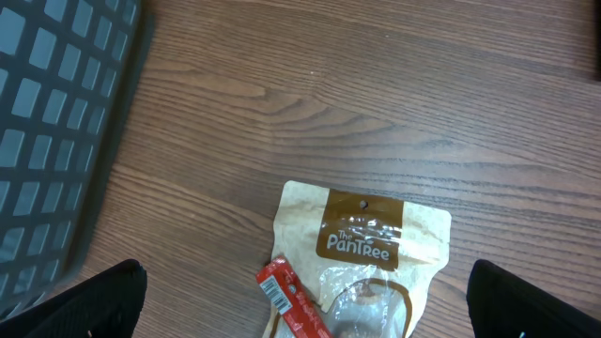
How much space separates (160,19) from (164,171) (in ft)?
0.57

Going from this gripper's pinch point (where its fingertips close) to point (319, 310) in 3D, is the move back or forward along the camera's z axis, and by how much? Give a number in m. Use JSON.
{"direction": "forward", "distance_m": 0.175}

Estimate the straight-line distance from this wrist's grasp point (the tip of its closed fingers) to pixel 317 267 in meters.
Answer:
0.19

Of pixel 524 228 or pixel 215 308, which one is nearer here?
pixel 524 228

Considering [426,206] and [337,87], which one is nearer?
[426,206]

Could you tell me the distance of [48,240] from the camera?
260mm

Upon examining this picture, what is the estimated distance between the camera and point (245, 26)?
32.5 centimetres

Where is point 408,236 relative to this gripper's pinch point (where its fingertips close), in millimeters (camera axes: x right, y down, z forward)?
(97, 25, 176)

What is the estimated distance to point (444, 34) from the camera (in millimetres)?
293

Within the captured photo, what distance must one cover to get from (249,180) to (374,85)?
0.15 meters

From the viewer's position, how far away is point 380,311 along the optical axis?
0.852 feet

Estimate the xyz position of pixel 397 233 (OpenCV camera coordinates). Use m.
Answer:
(0.086, 0.057, 0.273)

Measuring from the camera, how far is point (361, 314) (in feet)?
0.86

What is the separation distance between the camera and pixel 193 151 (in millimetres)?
319

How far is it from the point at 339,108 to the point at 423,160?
9.3cm

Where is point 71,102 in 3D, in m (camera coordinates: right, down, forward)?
(-0.188, -0.055, 0.247)

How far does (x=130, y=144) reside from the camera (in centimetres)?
33.1

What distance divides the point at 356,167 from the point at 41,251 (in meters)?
0.28

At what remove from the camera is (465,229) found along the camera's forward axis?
27.4 centimetres

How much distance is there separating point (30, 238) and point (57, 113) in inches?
4.05

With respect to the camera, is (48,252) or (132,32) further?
(132,32)

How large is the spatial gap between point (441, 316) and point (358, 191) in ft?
0.44

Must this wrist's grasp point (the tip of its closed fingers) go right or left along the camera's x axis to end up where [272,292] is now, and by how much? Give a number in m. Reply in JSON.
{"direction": "left", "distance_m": 0.025}

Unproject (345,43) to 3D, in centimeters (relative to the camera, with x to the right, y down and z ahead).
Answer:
(4.4, -12.7, 30.7)

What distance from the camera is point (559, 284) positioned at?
10.18 inches
